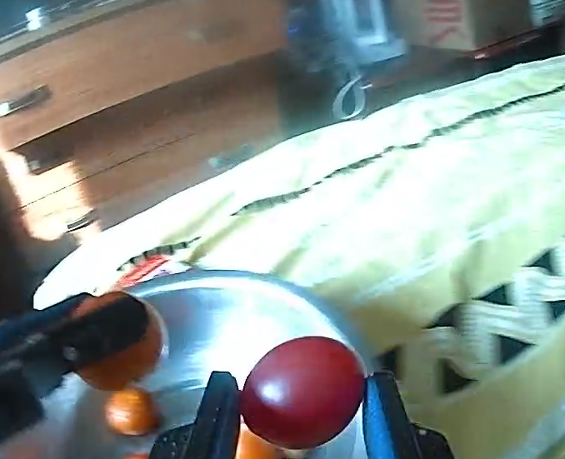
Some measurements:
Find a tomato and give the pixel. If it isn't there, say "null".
(302,390)

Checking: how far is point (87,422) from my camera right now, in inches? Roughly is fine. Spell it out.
fifteen inches

